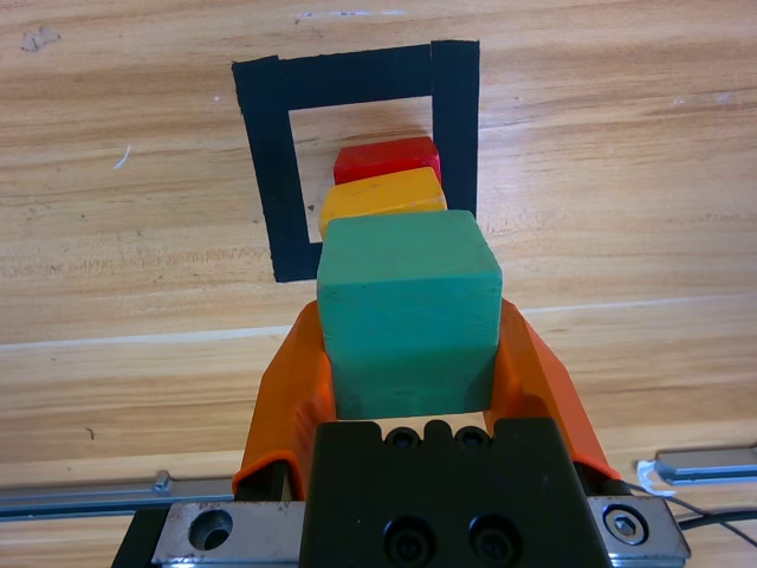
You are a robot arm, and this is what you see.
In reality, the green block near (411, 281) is 39 millimetres wide.
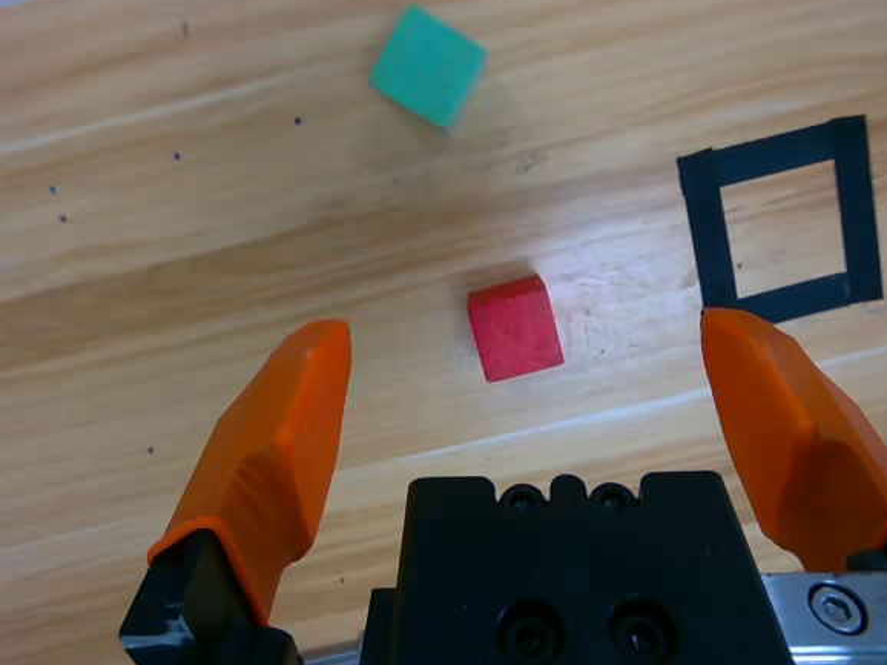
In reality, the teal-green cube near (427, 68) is 43 millimetres wide.
